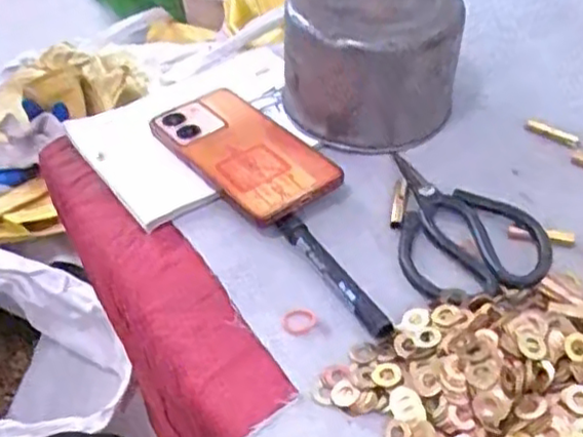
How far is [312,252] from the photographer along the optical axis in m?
0.464

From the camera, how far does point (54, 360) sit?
31.55 inches

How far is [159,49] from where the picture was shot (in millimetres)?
1034

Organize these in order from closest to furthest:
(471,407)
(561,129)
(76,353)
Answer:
1. (471,407)
2. (561,129)
3. (76,353)

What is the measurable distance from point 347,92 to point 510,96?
14.9 centimetres

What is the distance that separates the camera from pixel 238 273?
0.478 meters

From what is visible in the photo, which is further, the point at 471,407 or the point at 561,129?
the point at 561,129

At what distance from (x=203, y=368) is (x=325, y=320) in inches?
3.17

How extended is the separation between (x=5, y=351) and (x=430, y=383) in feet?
2.330

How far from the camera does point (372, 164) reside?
1.729 feet

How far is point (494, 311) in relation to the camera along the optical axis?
0.415 m

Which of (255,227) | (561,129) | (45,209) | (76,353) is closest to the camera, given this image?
(255,227)

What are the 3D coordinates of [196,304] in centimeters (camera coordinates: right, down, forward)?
(-6.2, 5.6, 46.5)

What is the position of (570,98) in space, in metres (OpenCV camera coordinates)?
(0.228, -0.098, 0.582)

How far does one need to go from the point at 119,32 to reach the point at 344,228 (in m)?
0.809

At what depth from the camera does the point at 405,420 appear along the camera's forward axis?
0.382 metres

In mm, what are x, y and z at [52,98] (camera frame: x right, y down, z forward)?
(-336, -168, 1004)

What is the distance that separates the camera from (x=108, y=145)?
1.740ft

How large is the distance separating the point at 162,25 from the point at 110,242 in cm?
78.3

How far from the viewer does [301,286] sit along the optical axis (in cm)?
45.3

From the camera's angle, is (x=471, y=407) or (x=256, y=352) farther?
(x=256, y=352)

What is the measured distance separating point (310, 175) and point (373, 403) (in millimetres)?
167

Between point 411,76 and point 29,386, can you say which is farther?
point 29,386
